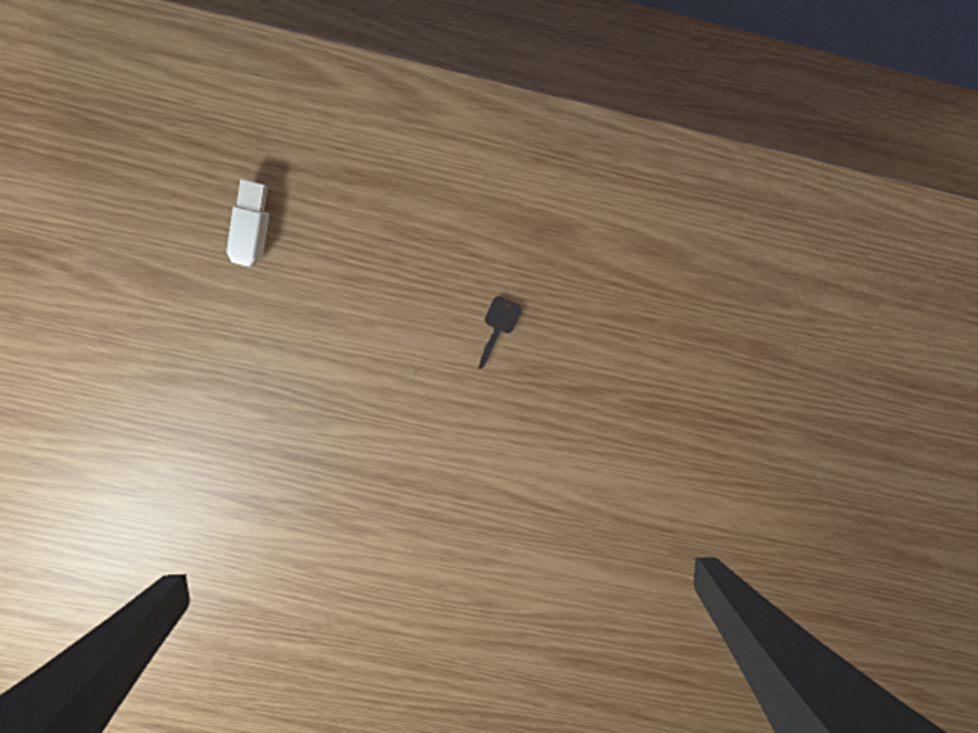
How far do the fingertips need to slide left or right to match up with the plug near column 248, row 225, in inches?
Estimate: 5.5 inches left.
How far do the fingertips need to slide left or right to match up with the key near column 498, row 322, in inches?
Estimate: 1.0 inches right.
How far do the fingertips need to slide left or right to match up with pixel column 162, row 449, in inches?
Estimate: 8.7 inches left.
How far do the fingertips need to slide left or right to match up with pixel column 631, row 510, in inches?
Estimate: 5.0 inches right.
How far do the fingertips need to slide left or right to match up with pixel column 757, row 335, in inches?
Estimate: 8.2 inches right.
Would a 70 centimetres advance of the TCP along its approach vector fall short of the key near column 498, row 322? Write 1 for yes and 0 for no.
0
